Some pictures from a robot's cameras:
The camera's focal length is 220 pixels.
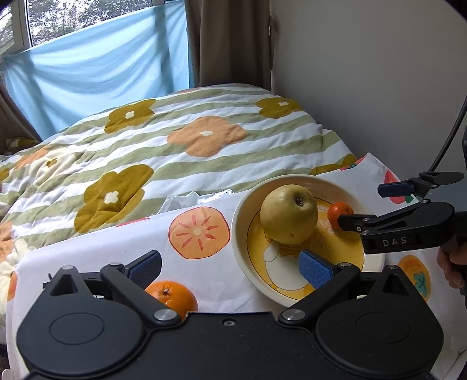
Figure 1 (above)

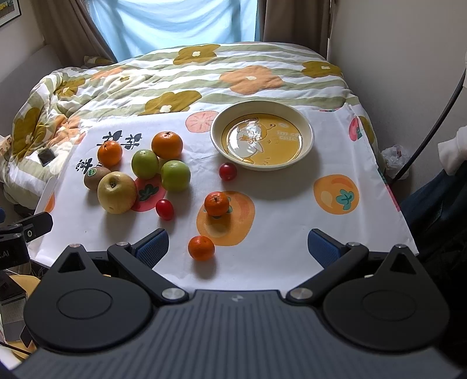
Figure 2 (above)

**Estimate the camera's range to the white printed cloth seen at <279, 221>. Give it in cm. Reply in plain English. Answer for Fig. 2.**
From where the picture was taken, the white printed cloth seen at <279, 221> is about 33.0 cm away.

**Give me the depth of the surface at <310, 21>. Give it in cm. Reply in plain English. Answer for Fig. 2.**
The surface at <310, 21> has a depth from the camera of 116.5 cm.

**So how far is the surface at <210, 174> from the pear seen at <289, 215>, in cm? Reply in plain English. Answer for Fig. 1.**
Measured point to point, the surface at <210, 174> and the pear seen at <289, 215> are 43.8 cm apart.

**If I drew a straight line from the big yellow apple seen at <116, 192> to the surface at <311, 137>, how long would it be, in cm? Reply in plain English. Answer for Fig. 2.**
The estimated distance from the surface at <311, 137> to the big yellow apple seen at <116, 192> is 35.7 cm.

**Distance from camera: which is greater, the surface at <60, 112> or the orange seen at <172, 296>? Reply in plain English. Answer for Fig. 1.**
Of the surface at <60, 112> and the orange seen at <172, 296>, the more remote from the camera is the surface at <60, 112>.

